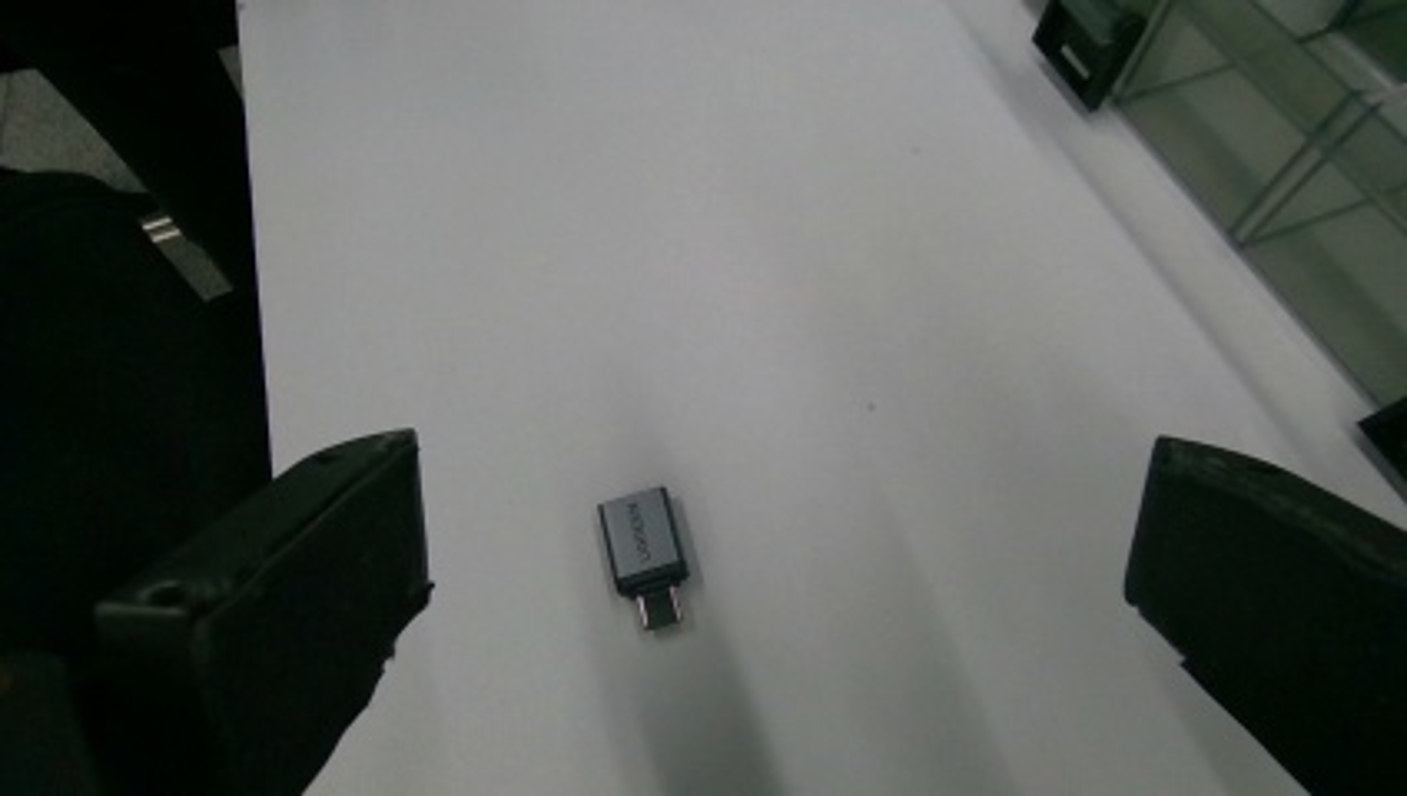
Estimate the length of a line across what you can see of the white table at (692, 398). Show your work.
Actual size ≈ 24.0 cm
Edges: (270, 398), (1358, 398)
Apparent size = 1358 - 270 = 1088 px
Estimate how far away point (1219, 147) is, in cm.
15.5
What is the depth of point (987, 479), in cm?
14.7
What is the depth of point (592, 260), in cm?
18.1
